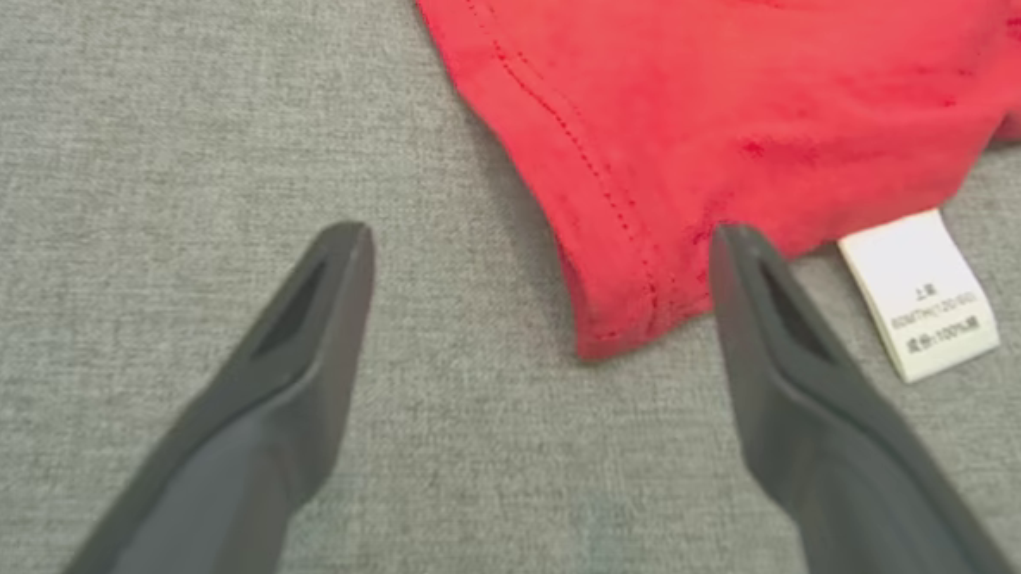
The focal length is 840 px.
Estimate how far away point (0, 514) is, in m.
0.123
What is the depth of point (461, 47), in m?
0.190
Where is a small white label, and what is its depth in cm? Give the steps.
Location: (925, 297)
Edge pixels: (890, 223), (955, 364)
Size in pixels = sqrt((955 - 890)**2 + (364 - 223)**2) = 155 px
True size ~ 3.1 cm
Distance from the camera = focal length * true size / size in pixels = 840 * 3.1 / 155 = 16.8 cm
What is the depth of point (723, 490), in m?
0.147
